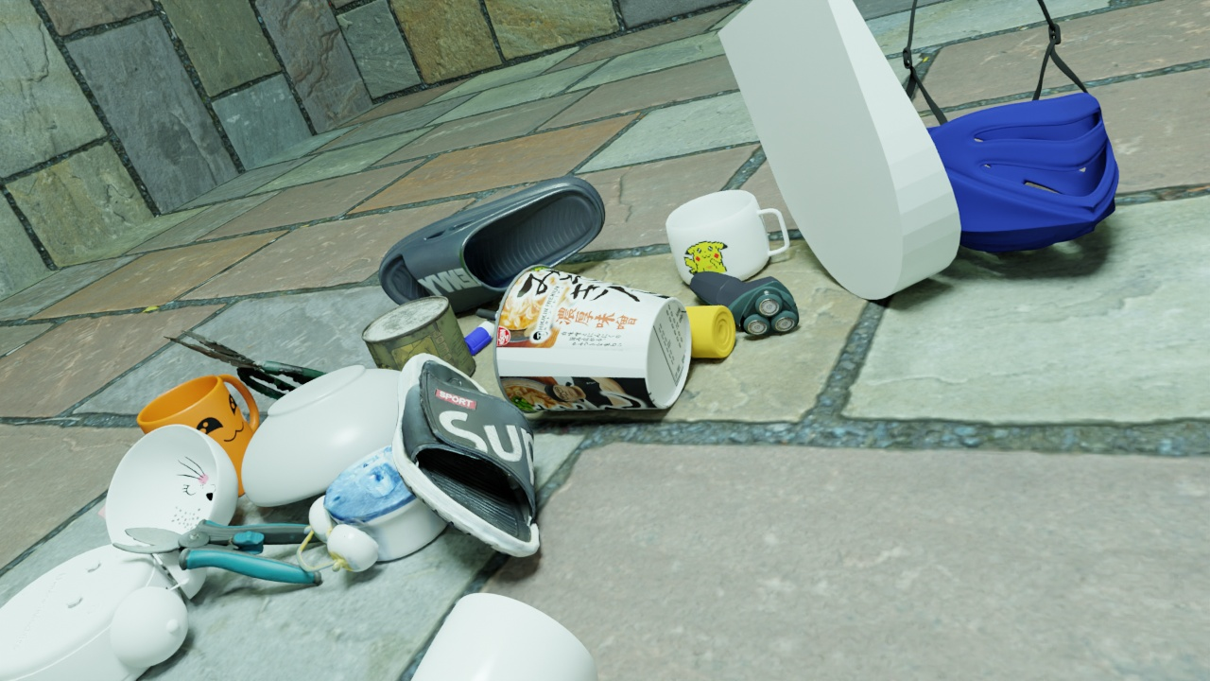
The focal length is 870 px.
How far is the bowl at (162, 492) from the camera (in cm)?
72.4
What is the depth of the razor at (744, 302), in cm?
76.5
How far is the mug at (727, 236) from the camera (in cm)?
84.9
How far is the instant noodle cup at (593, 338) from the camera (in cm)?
69.1
